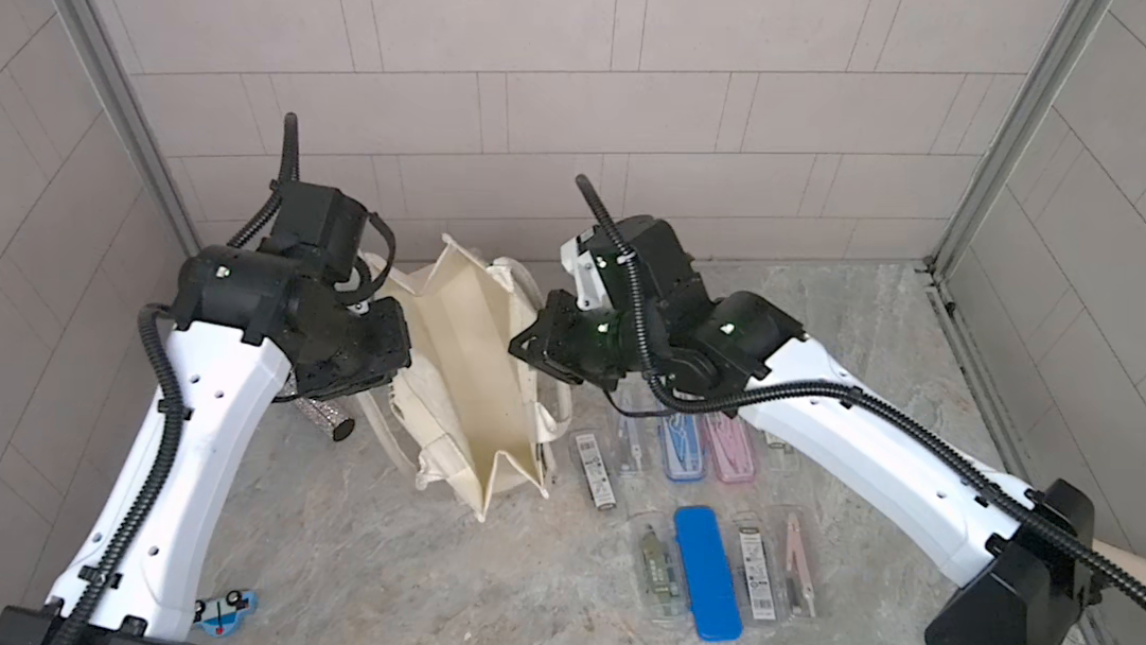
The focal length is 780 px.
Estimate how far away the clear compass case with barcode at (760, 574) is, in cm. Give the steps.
Endpoints: (760, 525), (760, 624)
Actual size ≈ 11.0 cm
Size in the image = 624 - 525 = 99 px
Distance = focal length × actual size / size in the image = 780 × 11.0 / 99 = 86.7 cm
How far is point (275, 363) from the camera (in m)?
0.492
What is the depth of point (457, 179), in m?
1.133
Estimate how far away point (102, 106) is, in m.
0.987
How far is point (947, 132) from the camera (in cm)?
106.5
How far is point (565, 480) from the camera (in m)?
0.971
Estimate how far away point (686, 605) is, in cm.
87.2
